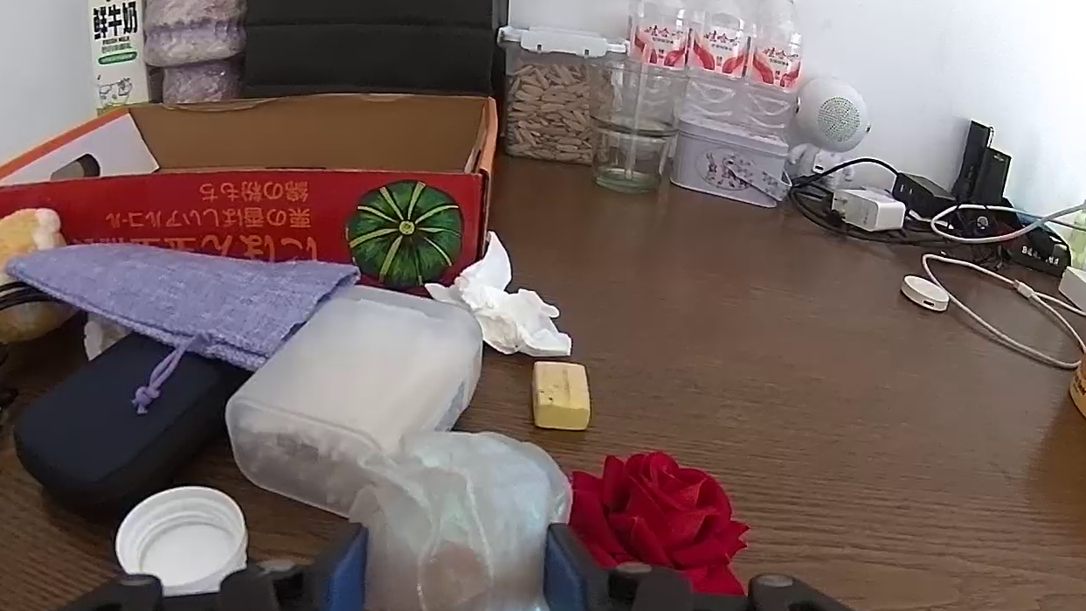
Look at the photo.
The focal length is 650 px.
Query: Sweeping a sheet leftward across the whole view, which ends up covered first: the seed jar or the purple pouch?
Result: the seed jar
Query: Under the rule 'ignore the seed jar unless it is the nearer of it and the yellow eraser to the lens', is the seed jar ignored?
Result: yes
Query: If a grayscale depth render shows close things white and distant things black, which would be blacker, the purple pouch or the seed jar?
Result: the seed jar
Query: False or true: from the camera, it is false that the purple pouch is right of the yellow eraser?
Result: true
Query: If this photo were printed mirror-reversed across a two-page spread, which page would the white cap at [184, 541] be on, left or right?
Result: right
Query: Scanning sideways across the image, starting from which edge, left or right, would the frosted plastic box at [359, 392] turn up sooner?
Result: left
